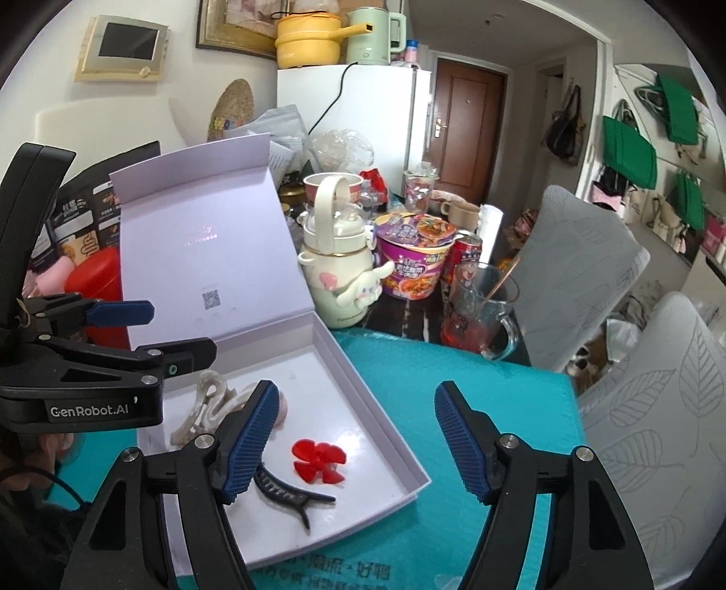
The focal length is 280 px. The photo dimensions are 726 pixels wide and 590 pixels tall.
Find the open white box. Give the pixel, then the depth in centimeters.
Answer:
(355,416), 27.4 centimeters

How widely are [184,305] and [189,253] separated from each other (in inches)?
2.44

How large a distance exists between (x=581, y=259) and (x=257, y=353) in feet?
2.30

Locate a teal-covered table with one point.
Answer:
[477, 403]

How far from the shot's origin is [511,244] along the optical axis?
2.01m

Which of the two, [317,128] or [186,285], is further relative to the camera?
[317,128]

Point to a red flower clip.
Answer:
[318,461]

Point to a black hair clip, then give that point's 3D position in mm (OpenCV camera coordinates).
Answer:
[291, 495], at (-55, 155, 191)

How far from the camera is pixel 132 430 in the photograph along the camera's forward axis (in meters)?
0.23

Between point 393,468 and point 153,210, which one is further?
point 153,210

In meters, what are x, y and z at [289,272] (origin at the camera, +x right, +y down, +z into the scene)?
(-0.078, -0.042, 0.315)

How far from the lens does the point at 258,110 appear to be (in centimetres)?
74.9

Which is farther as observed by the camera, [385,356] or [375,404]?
[385,356]

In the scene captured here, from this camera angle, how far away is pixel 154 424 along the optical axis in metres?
0.08

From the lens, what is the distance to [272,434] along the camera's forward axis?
9.96 inches

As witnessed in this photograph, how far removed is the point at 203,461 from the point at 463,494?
9.63 inches

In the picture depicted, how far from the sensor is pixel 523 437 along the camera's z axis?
243mm

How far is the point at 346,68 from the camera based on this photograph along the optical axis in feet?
2.06

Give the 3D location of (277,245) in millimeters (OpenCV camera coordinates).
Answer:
(-94, -76, 318)

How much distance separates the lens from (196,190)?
0.984 ft

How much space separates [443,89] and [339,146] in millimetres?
3332
